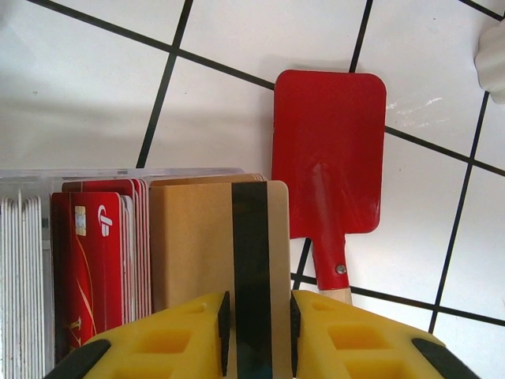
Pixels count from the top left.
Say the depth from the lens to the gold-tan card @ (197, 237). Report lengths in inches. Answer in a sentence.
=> The distance from the camera to the gold-tan card @ (197, 237) is 3.7 in.
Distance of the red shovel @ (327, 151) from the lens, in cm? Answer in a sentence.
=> The distance between the lens and the red shovel @ (327, 151) is 17.0 cm.
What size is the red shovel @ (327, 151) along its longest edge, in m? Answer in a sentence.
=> The overall length of the red shovel @ (327, 151) works out to 0.117 m.
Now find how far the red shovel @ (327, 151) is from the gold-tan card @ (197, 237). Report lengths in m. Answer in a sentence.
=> In the real scene, the gold-tan card @ (197, 237) and the red shovel @ (327, 151) are separated by 0.103 m, point to point.
